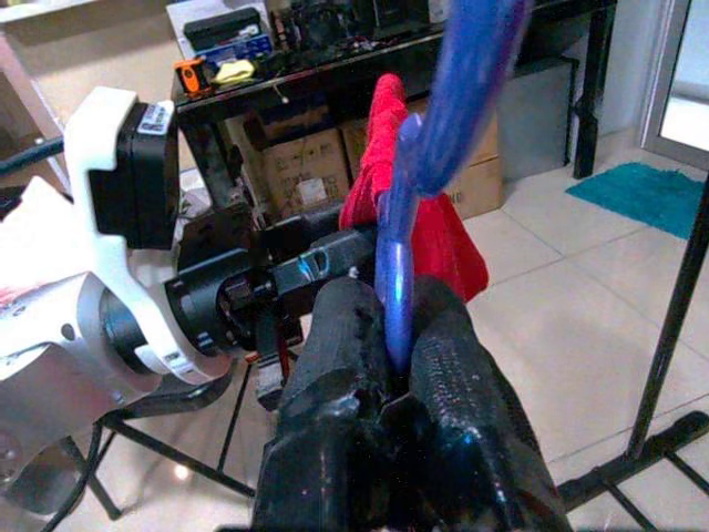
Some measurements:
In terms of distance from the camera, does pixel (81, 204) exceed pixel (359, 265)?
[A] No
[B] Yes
[A]

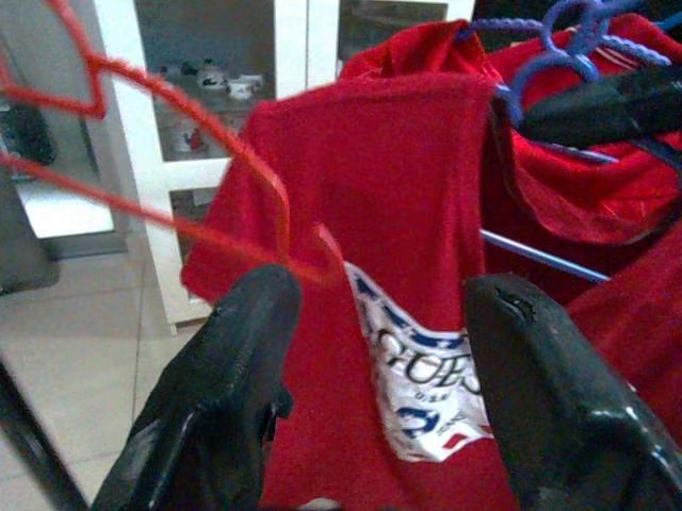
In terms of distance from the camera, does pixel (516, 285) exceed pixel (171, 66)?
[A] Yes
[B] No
[B]

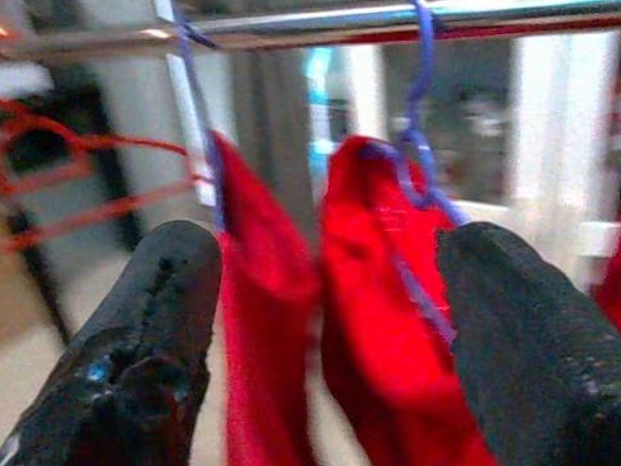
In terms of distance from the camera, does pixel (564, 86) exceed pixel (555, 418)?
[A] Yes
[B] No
[A]

